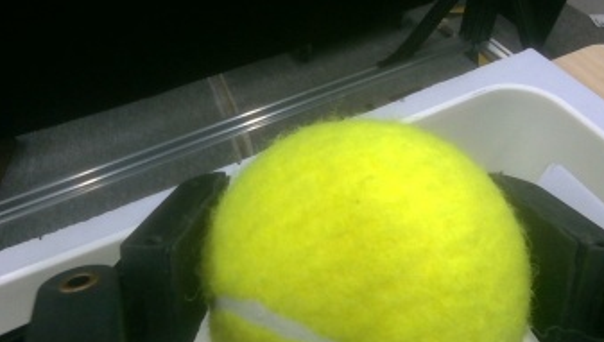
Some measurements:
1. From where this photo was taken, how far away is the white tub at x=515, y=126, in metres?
approx. 0.155m
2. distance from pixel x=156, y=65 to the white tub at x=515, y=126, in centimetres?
approx. 108.0cm
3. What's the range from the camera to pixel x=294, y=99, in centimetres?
approx. 122.7cm
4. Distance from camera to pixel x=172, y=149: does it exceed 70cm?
yes
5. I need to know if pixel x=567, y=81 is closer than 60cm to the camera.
yes
